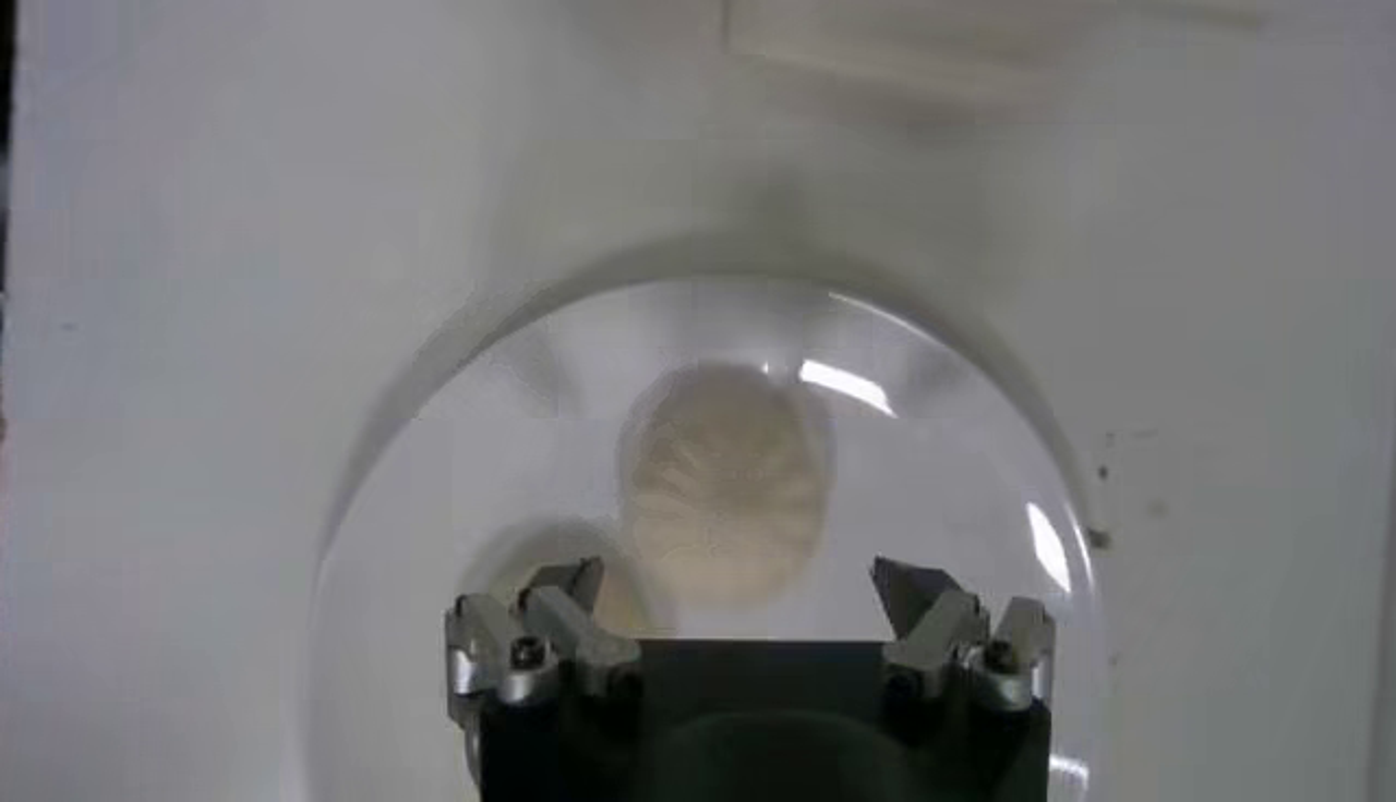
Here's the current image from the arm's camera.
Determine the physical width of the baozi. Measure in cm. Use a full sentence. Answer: The baozi measures 8.6 centimetres across.
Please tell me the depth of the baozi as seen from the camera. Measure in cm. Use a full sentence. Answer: The distance between the lens and the baozi is 28.8 centimetres.
